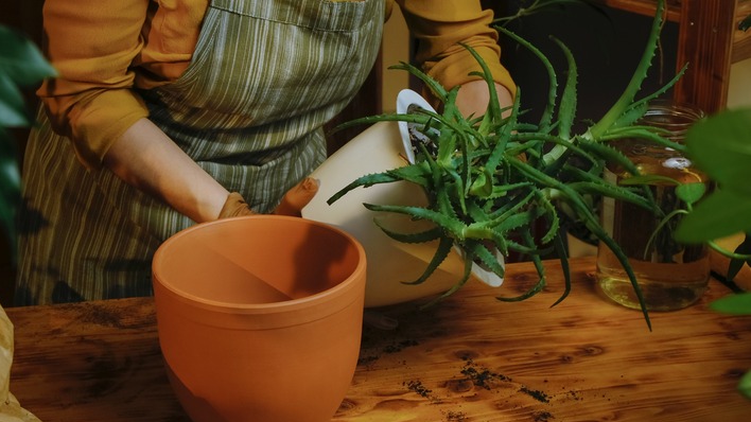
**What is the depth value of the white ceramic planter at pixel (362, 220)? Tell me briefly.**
Around 4.9 ft.

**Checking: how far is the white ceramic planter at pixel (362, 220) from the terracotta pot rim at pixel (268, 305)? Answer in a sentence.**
That's roughly 0.7 ft.

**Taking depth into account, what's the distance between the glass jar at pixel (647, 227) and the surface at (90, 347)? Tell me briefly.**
~2.2 ft

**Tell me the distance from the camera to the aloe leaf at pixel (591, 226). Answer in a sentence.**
It's about 4.6 ft away.

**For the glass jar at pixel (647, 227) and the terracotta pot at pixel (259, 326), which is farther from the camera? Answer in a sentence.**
I'd go with the glass jar.

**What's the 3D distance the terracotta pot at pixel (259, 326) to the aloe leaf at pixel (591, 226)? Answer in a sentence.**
That's roughly 1.1 ft.

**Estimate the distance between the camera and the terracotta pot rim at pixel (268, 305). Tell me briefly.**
Roughly 4.3 ft from the viewpoint.

